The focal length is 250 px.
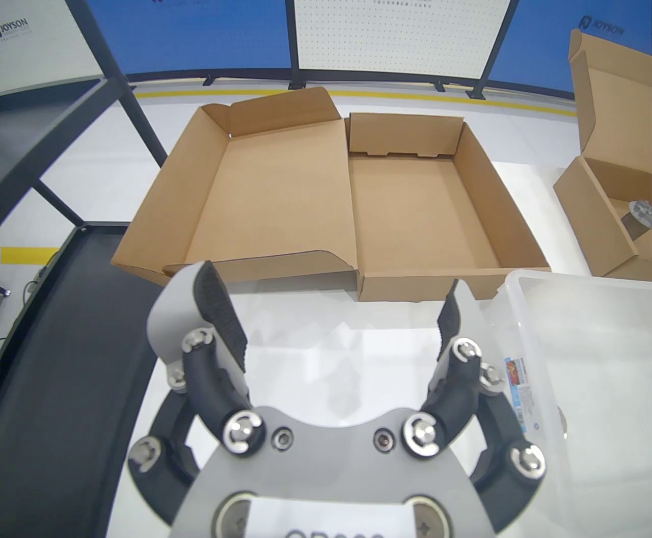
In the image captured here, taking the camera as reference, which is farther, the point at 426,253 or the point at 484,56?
the point at 484,56

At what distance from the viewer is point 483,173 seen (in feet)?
1.183

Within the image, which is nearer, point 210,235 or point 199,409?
point 199,409

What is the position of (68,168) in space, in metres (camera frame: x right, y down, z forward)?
(-1.303, -0.520, 1.147)

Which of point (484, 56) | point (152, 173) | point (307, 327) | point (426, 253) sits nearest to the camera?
point (307, 327)

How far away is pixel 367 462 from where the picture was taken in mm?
56

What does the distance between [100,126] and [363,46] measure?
1.677 meters

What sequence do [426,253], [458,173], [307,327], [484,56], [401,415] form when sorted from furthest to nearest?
1. [484,56]
2. [458,173]
3. [426,253]
4. [307,327]
5. [401,415]

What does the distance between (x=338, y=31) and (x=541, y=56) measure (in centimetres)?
122.7

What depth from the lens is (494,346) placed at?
8.6 centimetres

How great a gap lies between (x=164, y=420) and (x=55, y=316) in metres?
0.382

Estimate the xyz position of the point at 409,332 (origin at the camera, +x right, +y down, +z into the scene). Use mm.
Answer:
(101, 73, 283)

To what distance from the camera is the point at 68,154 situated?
1212mm

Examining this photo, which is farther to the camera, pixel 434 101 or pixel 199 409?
pixel 434 101

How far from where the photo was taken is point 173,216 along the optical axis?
29.8cm

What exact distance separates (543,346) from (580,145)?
1.152 ft

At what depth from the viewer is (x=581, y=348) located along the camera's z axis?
0.276 meters

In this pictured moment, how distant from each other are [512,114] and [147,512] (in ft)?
6.822

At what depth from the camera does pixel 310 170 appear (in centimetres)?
34.6

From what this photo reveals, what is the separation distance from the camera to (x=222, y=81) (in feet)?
5.272

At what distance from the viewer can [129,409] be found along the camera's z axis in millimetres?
247

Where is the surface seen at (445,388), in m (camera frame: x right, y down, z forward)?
(0.038, 0.036, 0.074)

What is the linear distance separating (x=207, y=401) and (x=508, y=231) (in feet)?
1.240
